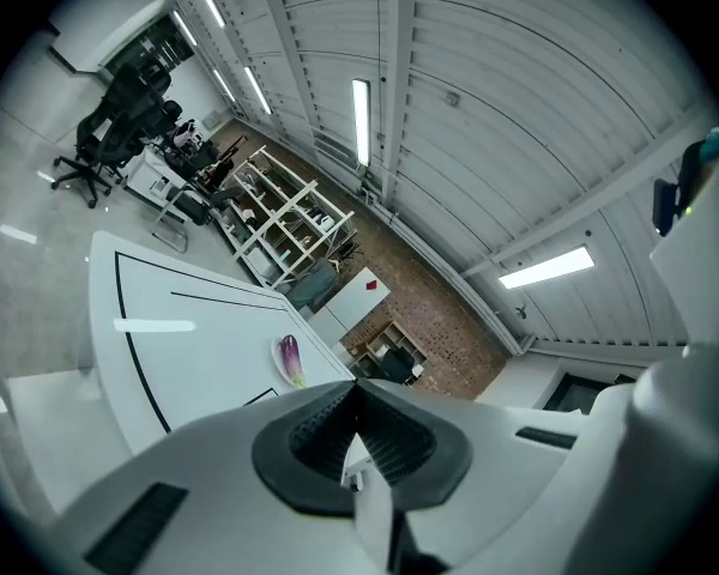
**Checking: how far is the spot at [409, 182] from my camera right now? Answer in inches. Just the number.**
93.2

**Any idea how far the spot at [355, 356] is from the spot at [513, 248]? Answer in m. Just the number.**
2.514

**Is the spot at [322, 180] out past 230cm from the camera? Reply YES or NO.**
YES.

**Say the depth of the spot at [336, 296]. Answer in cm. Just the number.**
239.2

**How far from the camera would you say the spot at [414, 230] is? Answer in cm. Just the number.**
313.1

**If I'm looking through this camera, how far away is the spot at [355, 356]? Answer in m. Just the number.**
2.675

